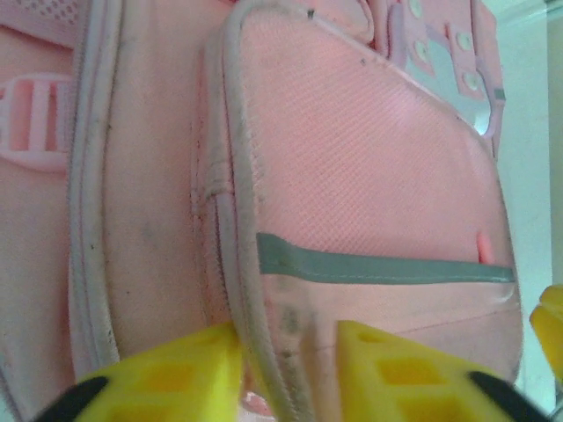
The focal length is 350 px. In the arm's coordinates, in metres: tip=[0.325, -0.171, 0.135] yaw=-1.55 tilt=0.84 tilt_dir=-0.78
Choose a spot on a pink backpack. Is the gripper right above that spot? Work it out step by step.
Pink backpack: at (265, 175)
Where the gripper would land: (288, 337)
Error right in the image ≈ -0.002 m
Error up in the image ≈ 0.046 m
Image right, in the arm's axes = (cos(yaw), sin(yaw)) = (cos(-1.55), sin(-1.55)) = (0.021, -1.000)
Image up, in the arm's axes = (-sin(yaw), cos(yaw)) = (1.000, 0.021)
Move = error right × image right + error up × image up = -0.002 × (0.021, -1.000) + 0.046 × (1.000, 0.021) = (0.046, 0.003) m
New position = tip + move = (0.325, -0.171) + (0.046, 0.003) = (0.371, -0.168) m
Length of the move = √(0.046² + 0.003²) = 0.046 m
Lined up (within 0.02 m)? 0.046 ≥ 0.02, so no
